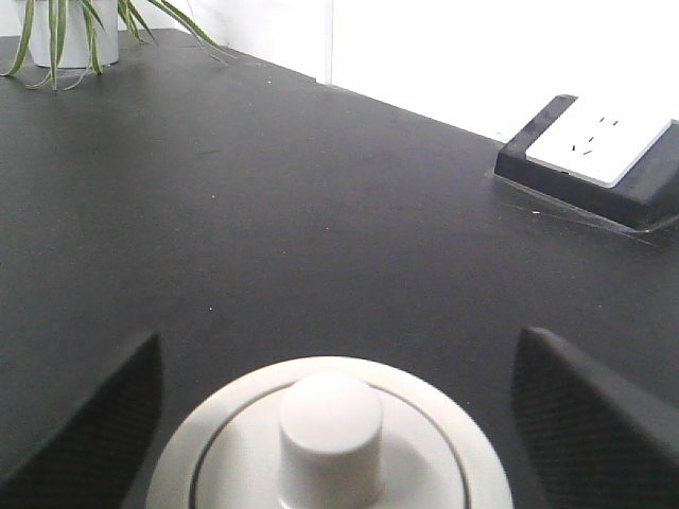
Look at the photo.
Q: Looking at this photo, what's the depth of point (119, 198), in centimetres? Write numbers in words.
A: forty-four centimetres
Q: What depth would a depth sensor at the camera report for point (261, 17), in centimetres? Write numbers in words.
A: one hundred centimetres
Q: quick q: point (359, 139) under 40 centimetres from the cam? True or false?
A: false
